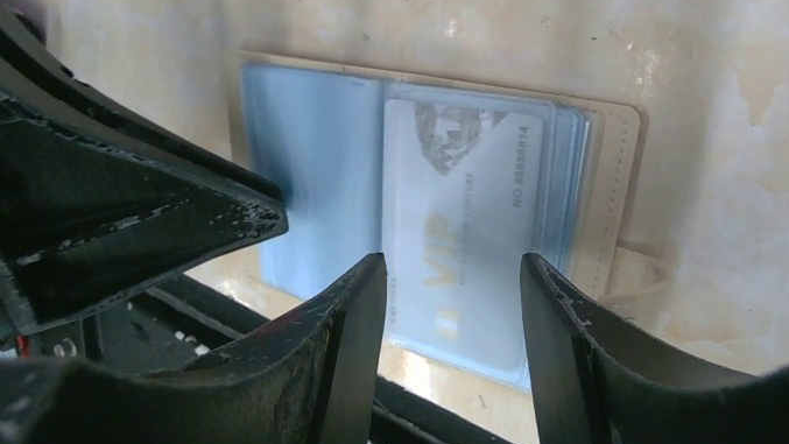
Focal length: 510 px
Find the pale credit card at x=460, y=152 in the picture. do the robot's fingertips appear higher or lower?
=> lower
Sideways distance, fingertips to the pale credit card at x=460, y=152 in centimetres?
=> 0.2 centimeters to the right
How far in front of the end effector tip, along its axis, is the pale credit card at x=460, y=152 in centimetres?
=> 3.5 centimeters
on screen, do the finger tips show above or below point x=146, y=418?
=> above
